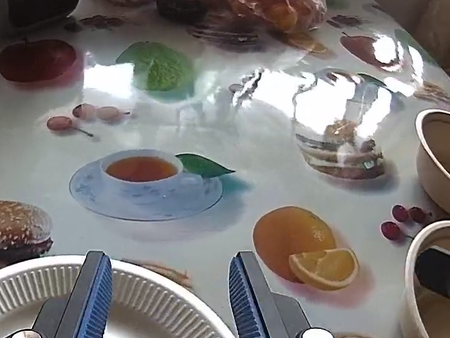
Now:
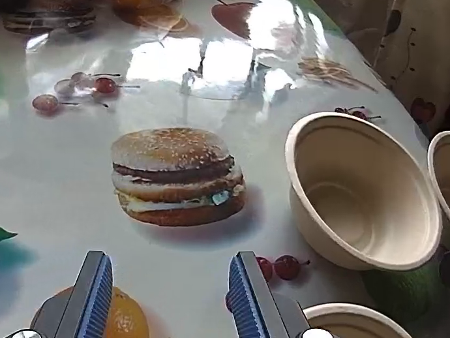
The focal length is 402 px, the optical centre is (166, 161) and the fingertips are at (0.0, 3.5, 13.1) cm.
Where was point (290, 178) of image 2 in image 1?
[422, 147]
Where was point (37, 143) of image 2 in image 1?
[237, 114]
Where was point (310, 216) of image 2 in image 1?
[441, 173]
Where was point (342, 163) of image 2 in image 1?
[448, 152]
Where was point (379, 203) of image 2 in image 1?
out of view
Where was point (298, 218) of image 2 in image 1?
[426, 179]
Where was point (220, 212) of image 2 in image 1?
[370, 173]
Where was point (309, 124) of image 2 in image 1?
[428, 115]
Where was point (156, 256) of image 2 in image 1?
[333, 195]
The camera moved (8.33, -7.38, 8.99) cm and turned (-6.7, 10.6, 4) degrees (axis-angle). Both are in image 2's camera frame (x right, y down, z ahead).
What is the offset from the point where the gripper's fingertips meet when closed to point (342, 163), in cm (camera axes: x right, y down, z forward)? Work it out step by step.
Match in image 1: (448, 152)
Lens distortion: too large to triangulate
Estimated depth ~ 29.0 cm
Right of the camera ~ 13.6 cm
Down from the camera ~ 0.2 cm
From the fingertips = (right, down, depth) - fingertips = (13.6, 0.2, 29.0) - (0.0, 3.5, 13.1) = (13.6, -3.3, 15.9) cm
Would closing now pinch that exact spot? no
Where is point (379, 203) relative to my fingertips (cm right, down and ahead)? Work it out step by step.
Match in image 1: out of view, so can't triangulate
Estimated depth ~ 28.3 cm
Right of the camera ~ 16.7 cm
Down from the camera ~ 3.3 cm
From the fingertips = (right, down, depth) - fingertips = (16.7, 3.3, 28.3) - (0.0, 3.5, 13.1) = (16.7, -0.2, 15.2) cm
Would closing now pinch that exact spot? no
